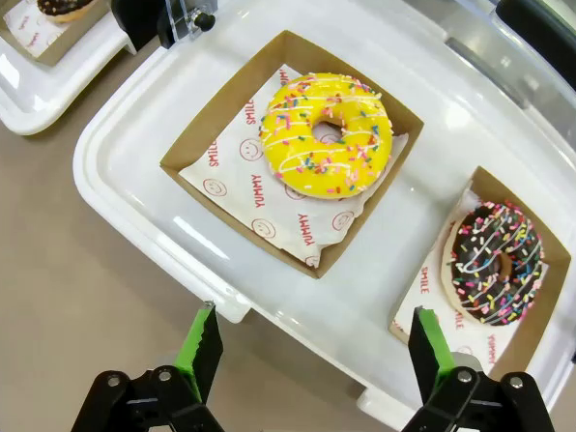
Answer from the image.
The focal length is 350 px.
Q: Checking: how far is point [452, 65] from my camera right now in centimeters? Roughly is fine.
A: 28 centimeters
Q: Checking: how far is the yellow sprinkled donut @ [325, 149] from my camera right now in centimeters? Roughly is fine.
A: 23 centimeters
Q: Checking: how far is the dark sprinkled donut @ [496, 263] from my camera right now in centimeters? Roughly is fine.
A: 22 centimeters
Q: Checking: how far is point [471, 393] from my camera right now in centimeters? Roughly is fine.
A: 8 centimeters
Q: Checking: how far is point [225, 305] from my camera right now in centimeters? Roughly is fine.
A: 22 centimeters
